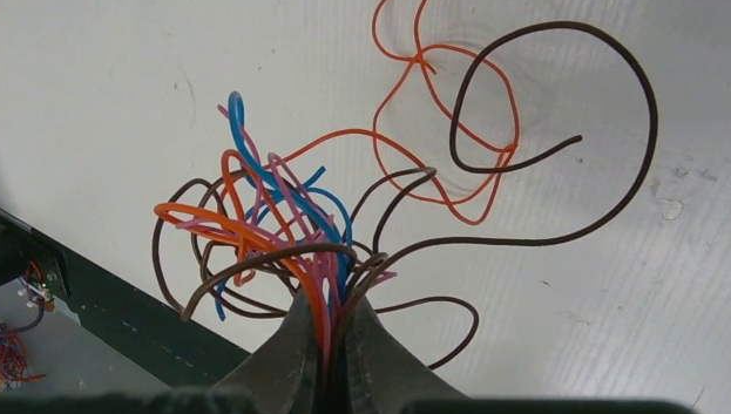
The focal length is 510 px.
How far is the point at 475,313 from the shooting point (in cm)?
30.9

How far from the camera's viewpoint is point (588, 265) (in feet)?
0.863

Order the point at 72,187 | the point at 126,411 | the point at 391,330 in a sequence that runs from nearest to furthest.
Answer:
the point at 126,411
the point at 391,330
the point at 72,187

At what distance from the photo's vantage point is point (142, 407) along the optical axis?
3.2cm

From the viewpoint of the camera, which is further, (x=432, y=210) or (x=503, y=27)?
(x=432, y=210)

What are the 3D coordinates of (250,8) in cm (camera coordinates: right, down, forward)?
(-7.1, -12.0, 31.2)

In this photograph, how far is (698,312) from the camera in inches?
9.60

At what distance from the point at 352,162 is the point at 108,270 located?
37.3 centimetres

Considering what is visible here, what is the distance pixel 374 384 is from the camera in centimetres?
7.7

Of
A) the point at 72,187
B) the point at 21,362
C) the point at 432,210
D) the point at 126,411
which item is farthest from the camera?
the point at 21,362

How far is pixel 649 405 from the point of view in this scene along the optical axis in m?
0.034

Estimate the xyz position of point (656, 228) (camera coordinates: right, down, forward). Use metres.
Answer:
(0.134, 0.010, 0.240)

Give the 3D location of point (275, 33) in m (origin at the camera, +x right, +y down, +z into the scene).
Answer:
(-0.055, -0.105, 0.310)

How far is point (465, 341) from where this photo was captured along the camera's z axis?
1.052 ft

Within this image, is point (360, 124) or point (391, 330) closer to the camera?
point (360, 124)

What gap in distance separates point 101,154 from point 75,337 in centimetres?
36.3

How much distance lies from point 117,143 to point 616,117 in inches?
15.40

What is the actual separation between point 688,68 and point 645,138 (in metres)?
0.031

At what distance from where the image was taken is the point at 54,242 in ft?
1.948

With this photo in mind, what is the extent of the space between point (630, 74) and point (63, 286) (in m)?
0.656

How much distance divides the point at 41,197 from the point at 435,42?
51.4cm

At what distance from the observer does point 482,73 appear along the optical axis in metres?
0.255

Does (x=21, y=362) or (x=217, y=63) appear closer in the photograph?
(x=217, y=63)
